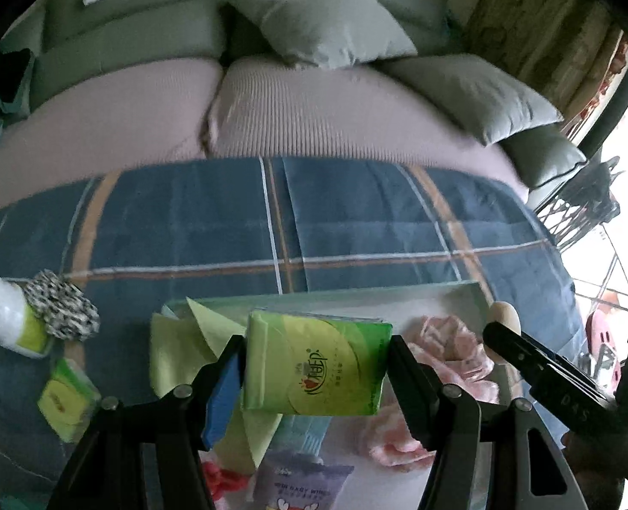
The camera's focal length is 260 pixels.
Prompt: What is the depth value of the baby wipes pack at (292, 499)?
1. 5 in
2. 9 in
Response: 1

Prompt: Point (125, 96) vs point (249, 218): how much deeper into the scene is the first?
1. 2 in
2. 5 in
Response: 2

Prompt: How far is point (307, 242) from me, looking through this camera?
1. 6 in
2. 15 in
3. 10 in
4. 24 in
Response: 3

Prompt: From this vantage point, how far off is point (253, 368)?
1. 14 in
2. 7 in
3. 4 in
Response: 3

